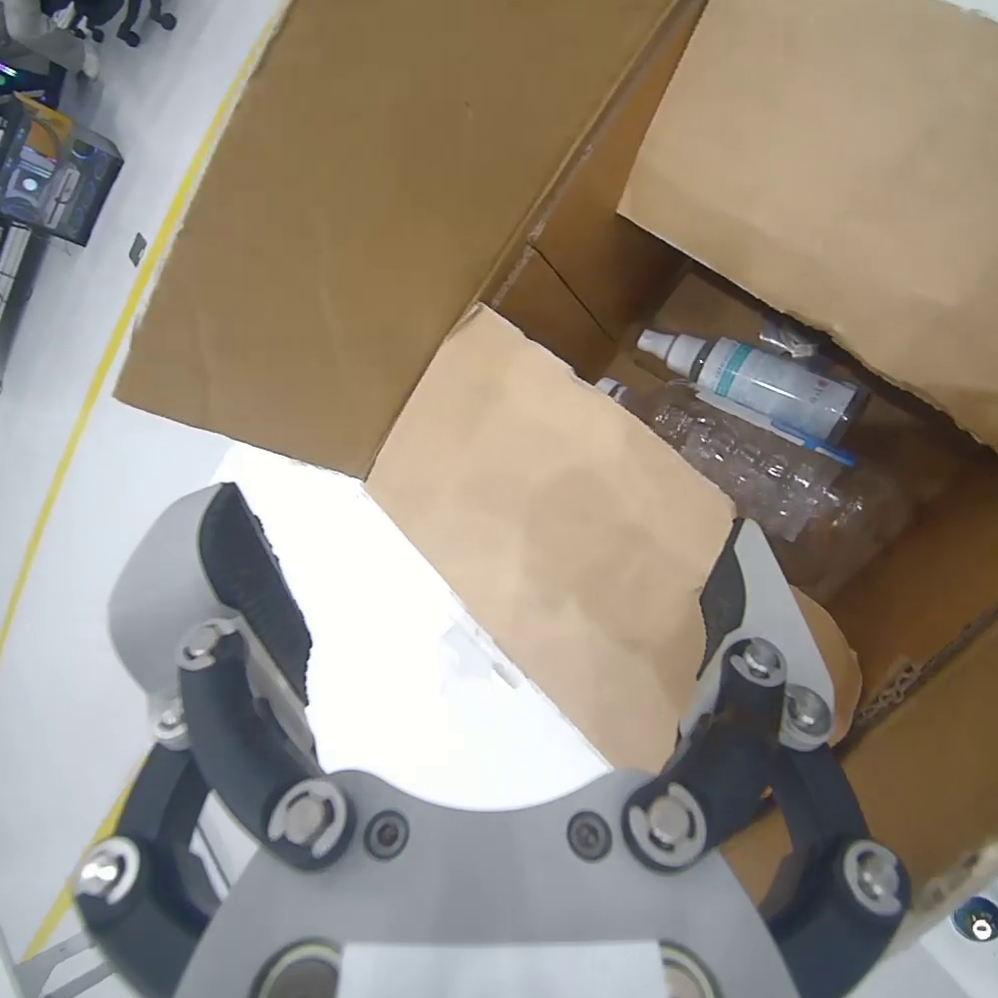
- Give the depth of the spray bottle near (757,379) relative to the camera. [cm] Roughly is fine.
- Approx. 28cm
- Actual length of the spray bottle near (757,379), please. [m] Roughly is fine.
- Approx. 0.14m
